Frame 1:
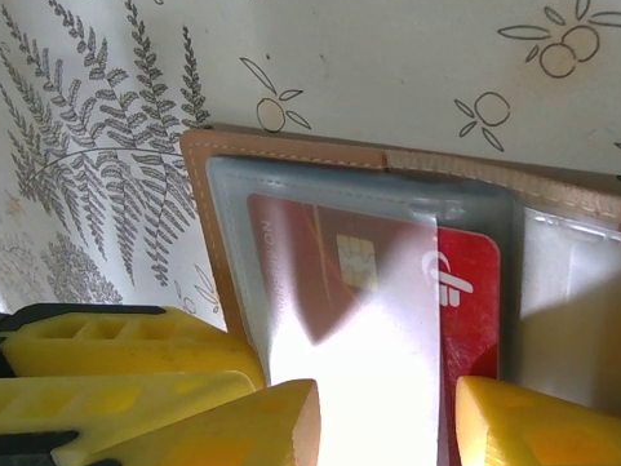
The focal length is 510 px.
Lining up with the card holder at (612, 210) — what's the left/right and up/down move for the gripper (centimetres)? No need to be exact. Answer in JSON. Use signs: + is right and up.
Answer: {"right_cm": 3, "up_cm": 4}
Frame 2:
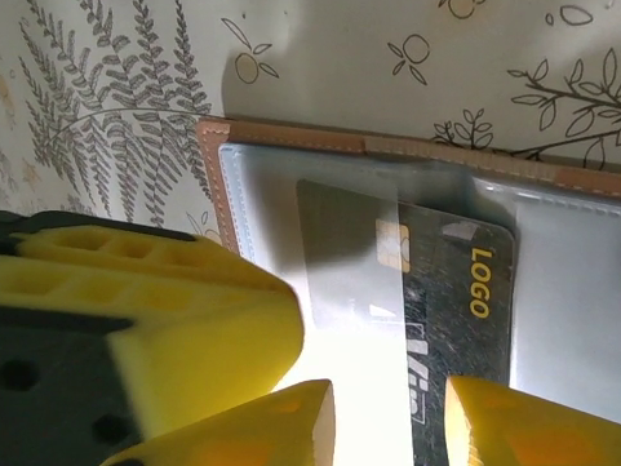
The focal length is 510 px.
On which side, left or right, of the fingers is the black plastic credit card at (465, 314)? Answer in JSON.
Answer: {"estimate": "right"}
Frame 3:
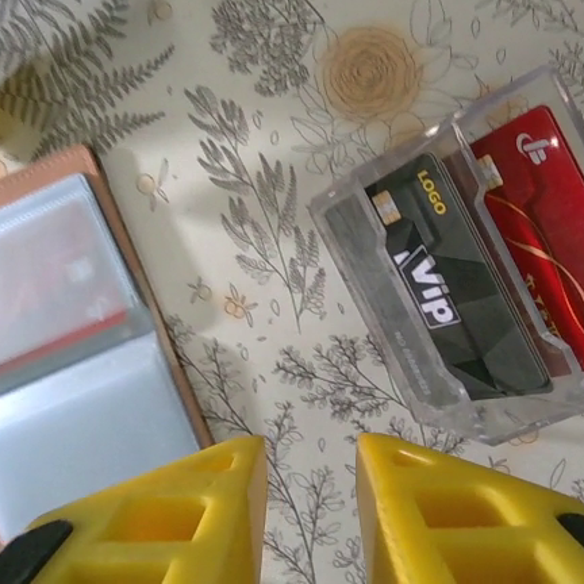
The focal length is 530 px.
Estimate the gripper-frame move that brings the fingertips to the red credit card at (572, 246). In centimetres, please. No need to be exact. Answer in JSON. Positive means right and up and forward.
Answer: {"right_cm": 8, "up_cm": 1, "forward_cm": 8}
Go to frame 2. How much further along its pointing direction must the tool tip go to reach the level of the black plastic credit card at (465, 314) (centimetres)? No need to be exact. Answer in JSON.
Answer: {"estimate_cm": 2}
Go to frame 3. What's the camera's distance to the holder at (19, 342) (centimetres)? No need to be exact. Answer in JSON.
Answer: {"estimate_cm": 22}
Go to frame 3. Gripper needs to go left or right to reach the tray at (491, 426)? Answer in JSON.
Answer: {"estimate": "right"}
